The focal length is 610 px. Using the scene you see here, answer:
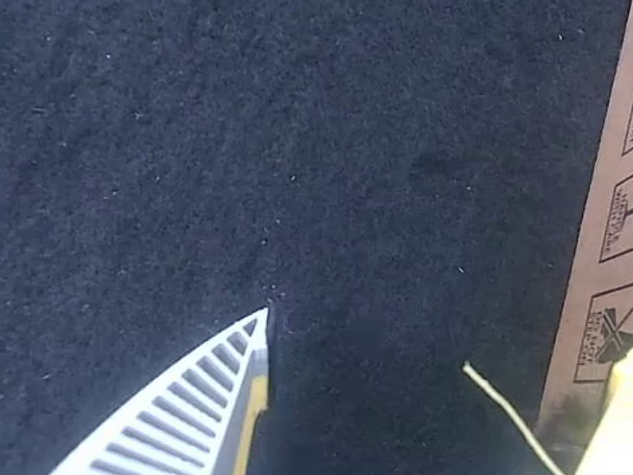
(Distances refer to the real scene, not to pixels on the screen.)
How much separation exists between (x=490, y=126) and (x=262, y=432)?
10.7 centimetres

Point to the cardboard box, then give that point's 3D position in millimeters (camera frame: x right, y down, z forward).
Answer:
(626, 197), at (80, -10, 154)

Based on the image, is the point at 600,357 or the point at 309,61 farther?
the point at 309,61

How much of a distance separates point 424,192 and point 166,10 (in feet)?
0.295

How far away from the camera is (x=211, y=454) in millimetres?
94

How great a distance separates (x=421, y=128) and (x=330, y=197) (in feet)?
0.114

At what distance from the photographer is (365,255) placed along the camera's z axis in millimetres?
165

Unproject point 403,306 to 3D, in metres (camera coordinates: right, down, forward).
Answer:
(0.023, 0.019, 0.162)

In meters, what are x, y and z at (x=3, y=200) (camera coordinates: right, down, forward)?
(-0.079, -0.009, 0.159)

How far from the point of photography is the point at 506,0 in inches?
7.47

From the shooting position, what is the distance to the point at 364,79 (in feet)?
0.583

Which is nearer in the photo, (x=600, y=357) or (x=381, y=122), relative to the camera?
(x=600, y=357)

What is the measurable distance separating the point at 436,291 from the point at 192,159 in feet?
0.248

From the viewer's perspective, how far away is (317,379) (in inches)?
6.12

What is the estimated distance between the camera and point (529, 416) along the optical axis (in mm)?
159

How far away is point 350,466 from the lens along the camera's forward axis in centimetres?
15.1

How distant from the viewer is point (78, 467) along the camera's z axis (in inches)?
3.53
